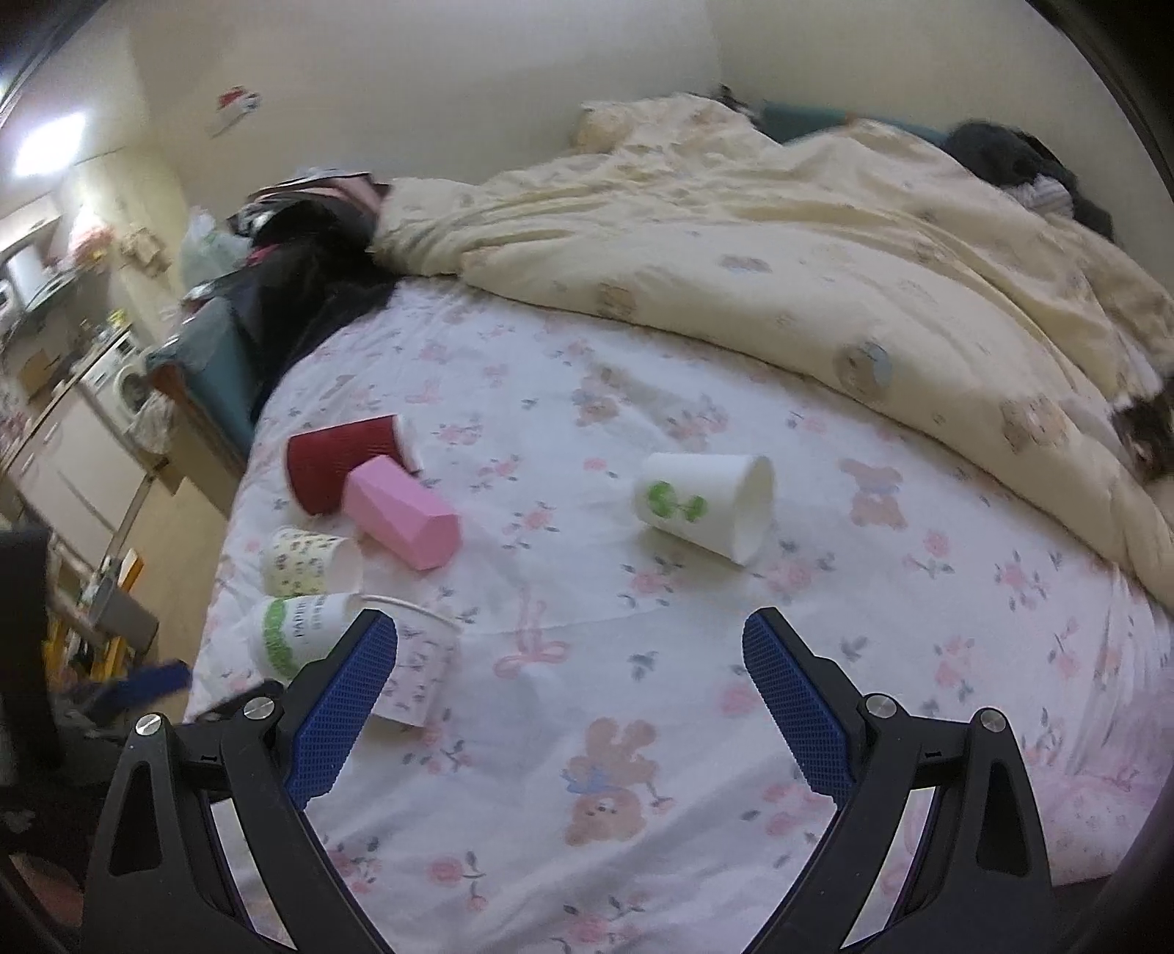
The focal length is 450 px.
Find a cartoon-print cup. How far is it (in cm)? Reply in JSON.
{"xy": [715, 501], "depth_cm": 25.4}
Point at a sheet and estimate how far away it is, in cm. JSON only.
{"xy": [596, 787], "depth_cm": 20.8}
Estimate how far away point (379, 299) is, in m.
0.82
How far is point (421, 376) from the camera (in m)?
0.54
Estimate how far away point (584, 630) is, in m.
0.28
